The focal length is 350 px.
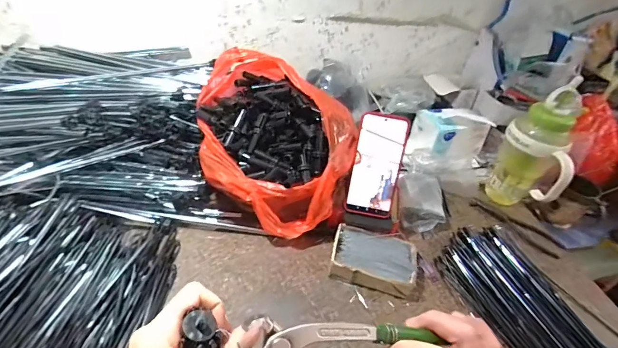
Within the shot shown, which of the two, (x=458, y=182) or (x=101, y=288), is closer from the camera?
(x=101, y=288)

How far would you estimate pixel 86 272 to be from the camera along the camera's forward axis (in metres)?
0.448

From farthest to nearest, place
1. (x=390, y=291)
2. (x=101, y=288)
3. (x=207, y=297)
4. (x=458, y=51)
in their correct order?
(x=458, y=51), (x=390, y=291), (x=101, y=288), (x=207, y=297)

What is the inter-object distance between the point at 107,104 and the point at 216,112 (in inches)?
6.89

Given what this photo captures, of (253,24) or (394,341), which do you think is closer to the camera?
(394,341)

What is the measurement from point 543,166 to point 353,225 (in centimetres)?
37.7

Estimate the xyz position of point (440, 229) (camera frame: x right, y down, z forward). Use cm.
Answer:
(24.7, 10.5, 65.2)

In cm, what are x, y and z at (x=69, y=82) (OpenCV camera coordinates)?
(-44.8, -17.1, 64.8)

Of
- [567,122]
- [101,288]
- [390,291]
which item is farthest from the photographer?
[567,122]

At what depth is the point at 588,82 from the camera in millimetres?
838

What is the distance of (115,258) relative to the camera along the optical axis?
1.530 feet

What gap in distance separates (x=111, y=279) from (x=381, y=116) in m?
0.443

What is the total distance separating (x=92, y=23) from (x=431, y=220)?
0.776 meters

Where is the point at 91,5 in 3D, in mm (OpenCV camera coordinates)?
(-433, -334, 689)

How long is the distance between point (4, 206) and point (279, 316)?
41.2 centimetres

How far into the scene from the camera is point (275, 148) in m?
0.587

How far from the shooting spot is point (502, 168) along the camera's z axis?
0.739 m

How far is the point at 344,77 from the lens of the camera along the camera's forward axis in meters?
0.783

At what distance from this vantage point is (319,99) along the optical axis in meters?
0.590

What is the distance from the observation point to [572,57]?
848mm

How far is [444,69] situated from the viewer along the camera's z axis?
3.095ft

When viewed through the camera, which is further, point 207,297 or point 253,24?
point 253,24

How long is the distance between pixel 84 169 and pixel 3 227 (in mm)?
145
